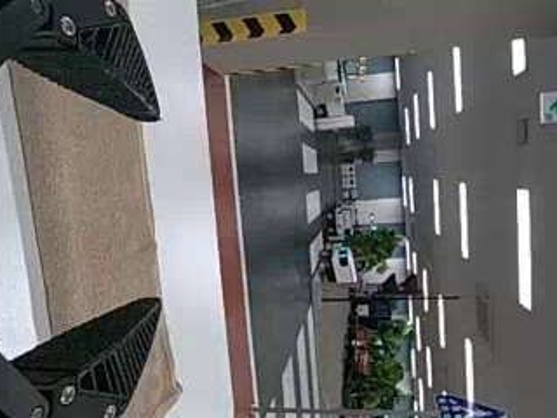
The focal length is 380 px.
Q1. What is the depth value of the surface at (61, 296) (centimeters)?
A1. 33.2 cm

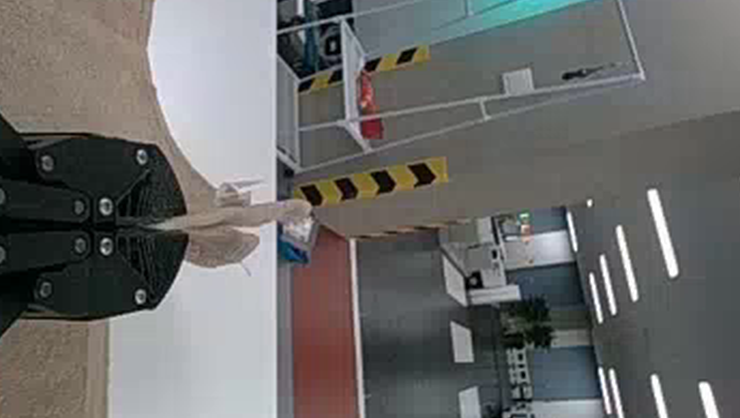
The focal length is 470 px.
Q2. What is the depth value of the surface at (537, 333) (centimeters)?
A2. 1254.1 cm

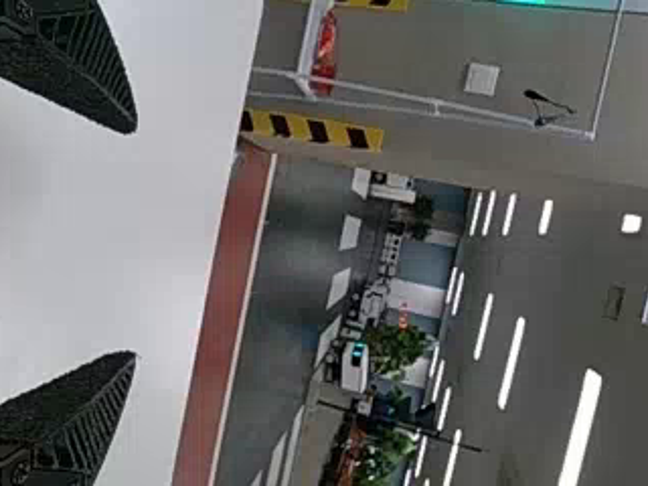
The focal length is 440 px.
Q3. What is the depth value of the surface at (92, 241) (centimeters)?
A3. 29.9 cm

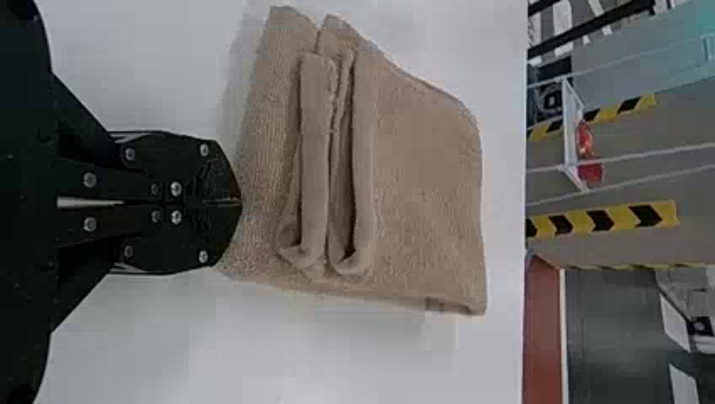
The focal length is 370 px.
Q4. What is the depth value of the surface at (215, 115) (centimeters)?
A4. 21.8 cm

